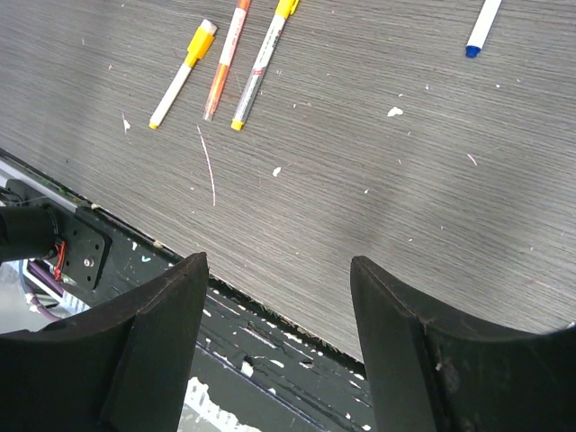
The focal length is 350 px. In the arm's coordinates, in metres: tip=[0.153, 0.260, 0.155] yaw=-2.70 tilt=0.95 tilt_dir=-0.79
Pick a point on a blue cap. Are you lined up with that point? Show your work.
Blue cap: pixel (472, 51)
Where the gripper would land if lowered straight down: (359, 241)
Offset right in the image ≈ 0.080 m
Offset up in the image ≈ 0.130 m
Image right, in the arm's axes = (cos(yaw), sin(yaw)) = (cos(-2.70), sin(-2.70)) = (-0.904, -0.427)
Image up, in the arm's axes = (-sin(yaw), cos(yaw)) = (0.427, -0.904)
Move = offset right · image right + offset up · image up = 0.080 · (-0.904, -0.427) + 0.130 · (0.427, -0.904) = (-0.017, -0.152) m
Target = tip + move = (0.153, 0.260) + (-0.017, -0.152) = (0.136, 0.108) m
Distance to move = √((-0.017)² + (-0.152)²) = 0.153 m
Lined up (within 0.02 m)? 0.153 ≥ 0.02, so no
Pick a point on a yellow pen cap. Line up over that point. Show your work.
Yellow pen cap: pixel (202, 40)
Where the gripper would land if lowered straight down: (359, 241)
Offset right in the image ≈ -0.137 m
Offset up in the image ≈ 0.182 m
Image right, in the arm's axes = (cos(yaw), sin(yaw)) = (cos(-2.70), sin(-2.70)) = (-0.904, -0.427)
Image up, in the arm's axes = (-sin(yaw), cos(yaw)) = (0.427, -0.904)
Move = offset right · image right + offset up · image up = -0.137 · (-0.904, -0.427) + 0.182 · (0.427, -0.904) = (0.202, -0.106) m
Target = tip + move = (0.153, 0.260) + (0.202, -0.106) = (0.355, 0.154) m
Distance to move = √(0.202² + (-0.106)²) = 0.228 m
Lined up before the move (within 0.02 m)? 0.228 ≥ 0.02, so no
